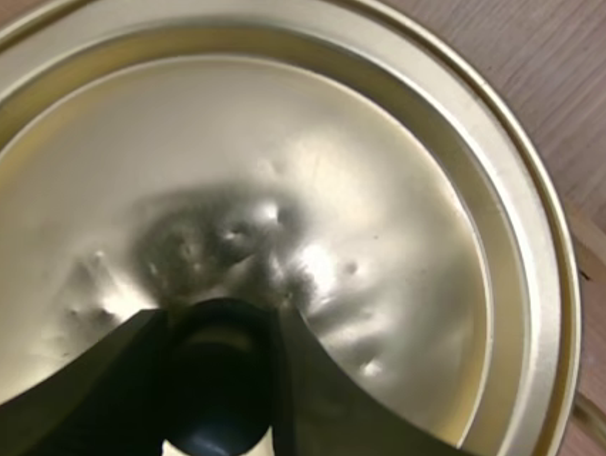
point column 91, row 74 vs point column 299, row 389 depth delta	36 millimetres
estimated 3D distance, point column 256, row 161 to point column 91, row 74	42 millimetres
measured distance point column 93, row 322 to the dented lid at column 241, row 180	49 millimetres
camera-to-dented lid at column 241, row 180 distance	128 millimetres
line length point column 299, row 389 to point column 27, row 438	37 millimetres
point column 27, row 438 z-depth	69 millimetres
